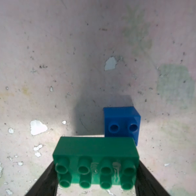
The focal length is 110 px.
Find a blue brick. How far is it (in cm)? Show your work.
Position in the image: (121, 124)
Edges: (104, 126), (139, 126)
Size in the image = 139 - 104 = 35 px
True size ≈ 3.0 cm
Depth = focal length * true size / size in the image = 110 * 3.0 / 35 = 9.4 cm
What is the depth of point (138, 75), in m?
0.101
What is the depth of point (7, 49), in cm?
9.6
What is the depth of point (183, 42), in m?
0.091
